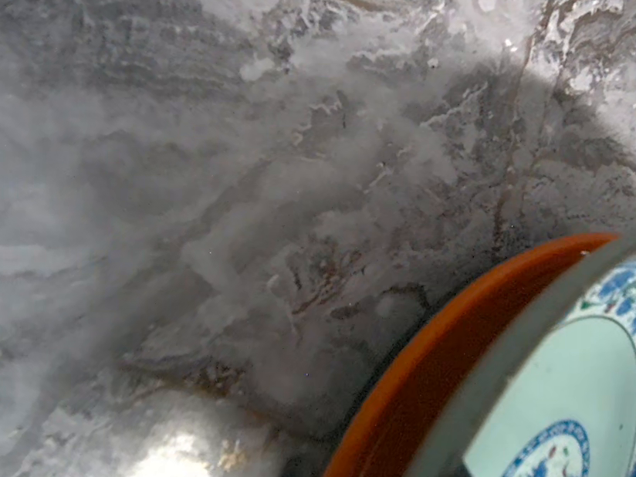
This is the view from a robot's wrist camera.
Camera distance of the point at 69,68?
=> 10.4 centimetres.
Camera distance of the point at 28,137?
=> 10.5 centimetres.
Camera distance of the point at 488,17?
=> 12.9 centimetres.
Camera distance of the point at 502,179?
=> 14.0 centimetres.
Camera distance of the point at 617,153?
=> 15.2 centimetres.
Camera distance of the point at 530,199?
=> 14.4 centimetres.
